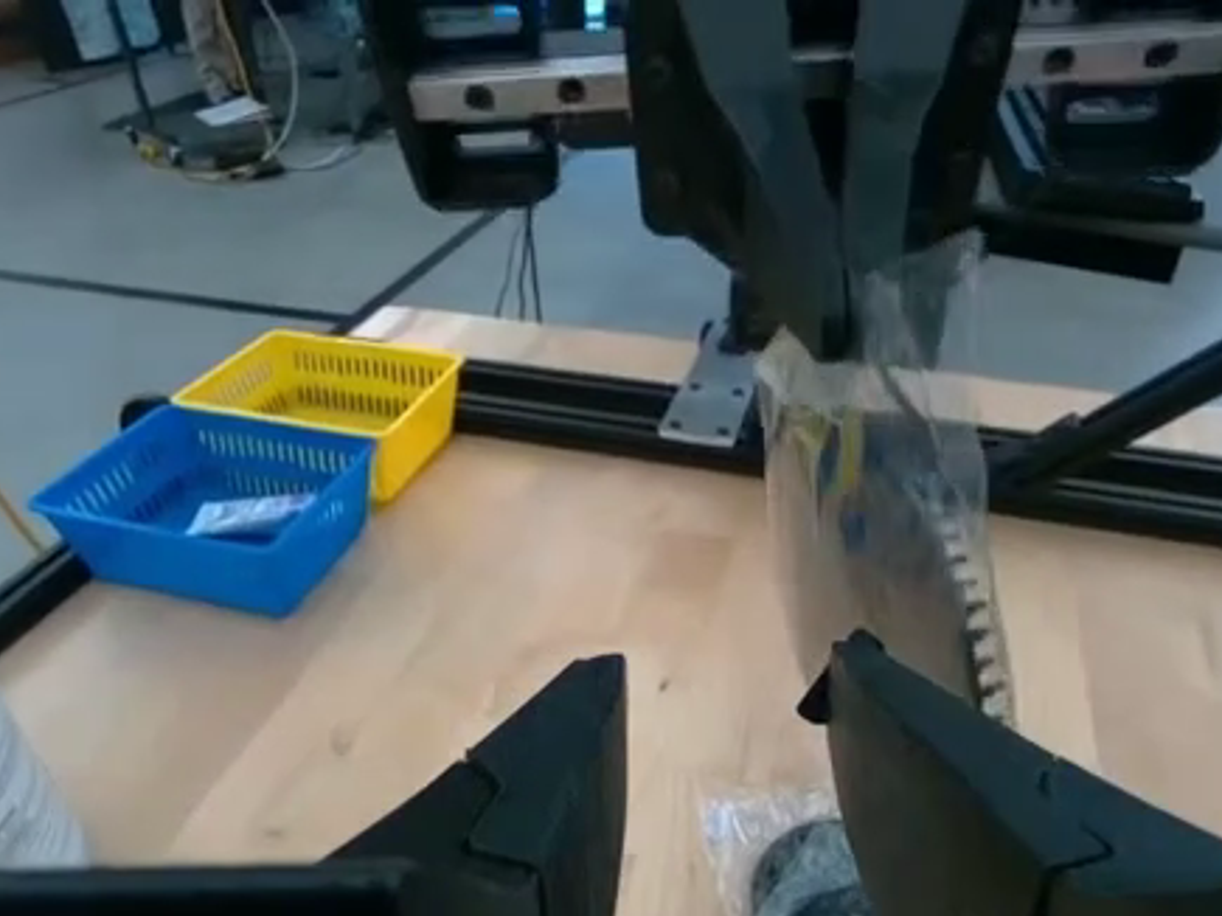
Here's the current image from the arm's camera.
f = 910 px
The real-world width of the blue bin at (189, 459) is close to 16.4 cm.
The camera's distance to the yellow bin at (363, 389) comes out to 64.5 cm.
